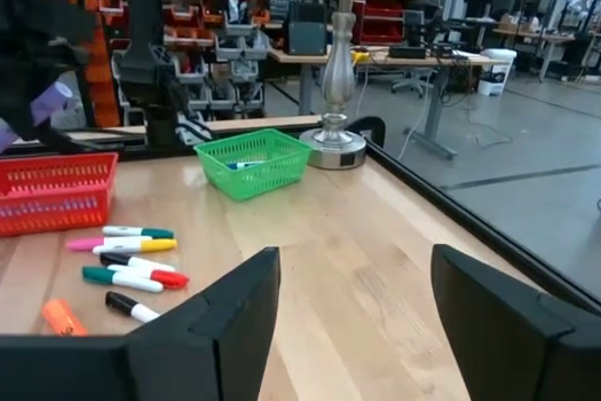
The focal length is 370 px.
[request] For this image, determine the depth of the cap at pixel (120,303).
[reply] 13.3 in.
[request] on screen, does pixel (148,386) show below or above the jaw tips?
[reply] Below.
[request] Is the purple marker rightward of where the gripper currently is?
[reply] No.
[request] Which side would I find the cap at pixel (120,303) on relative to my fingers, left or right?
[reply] Left.
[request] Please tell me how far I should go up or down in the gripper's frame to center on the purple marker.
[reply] 0.6 in up.
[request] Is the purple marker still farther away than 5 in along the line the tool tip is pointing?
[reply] Yes.
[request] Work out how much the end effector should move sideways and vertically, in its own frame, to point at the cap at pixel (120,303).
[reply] 7.5 in left, 6.1 in down.
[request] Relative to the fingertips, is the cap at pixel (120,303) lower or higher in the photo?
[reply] Lower.
